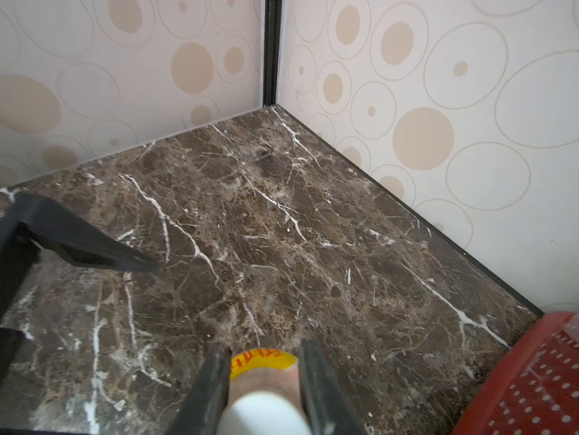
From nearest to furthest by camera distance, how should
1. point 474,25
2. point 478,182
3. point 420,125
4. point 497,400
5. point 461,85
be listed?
point 497,400 < point 474,25 < point 461,85 < point 478,182 < point 420,125

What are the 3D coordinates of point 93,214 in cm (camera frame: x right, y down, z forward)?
(-34.5, -0.6, 39.3)

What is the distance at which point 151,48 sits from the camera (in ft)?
1.59

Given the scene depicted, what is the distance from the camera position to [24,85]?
0.39 metres

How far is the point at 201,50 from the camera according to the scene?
55.0 cm

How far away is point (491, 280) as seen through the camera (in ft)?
1.35

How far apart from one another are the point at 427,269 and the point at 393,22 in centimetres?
38.1

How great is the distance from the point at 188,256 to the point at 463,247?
0.48 meters

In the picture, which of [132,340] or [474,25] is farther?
[474,25]

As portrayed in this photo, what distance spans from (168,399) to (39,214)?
228 mm

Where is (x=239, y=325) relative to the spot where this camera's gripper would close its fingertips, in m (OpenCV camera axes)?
(-0.059, 0.083, 0.222)

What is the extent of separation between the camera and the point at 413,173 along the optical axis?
49.8 cm

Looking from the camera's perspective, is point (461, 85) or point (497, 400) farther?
point (461, 85)

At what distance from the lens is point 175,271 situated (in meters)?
0.35

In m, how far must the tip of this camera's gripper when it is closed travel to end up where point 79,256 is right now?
0.16

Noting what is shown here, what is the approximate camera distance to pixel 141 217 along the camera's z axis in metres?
0.40

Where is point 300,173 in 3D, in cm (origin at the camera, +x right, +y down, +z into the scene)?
(1.9, -8.7, 51.9)

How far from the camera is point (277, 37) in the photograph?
0.62 meters

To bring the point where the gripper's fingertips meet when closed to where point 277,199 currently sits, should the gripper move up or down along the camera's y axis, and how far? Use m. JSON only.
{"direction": "up", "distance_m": 0.083}

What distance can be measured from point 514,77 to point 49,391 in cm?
66.5

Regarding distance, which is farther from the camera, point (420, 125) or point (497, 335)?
point (420, 125)

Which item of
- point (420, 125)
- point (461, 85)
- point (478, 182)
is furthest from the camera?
point (420, 125)

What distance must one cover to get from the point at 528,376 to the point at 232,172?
0.49 m

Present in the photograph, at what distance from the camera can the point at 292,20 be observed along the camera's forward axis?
0.58 meters

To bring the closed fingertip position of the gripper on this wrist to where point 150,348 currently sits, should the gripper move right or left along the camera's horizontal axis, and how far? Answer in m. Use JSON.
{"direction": "left", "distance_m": 0.164}

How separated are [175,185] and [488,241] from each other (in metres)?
0.56

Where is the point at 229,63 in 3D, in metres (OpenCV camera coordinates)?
(-0.158, -0.369, 0.612)
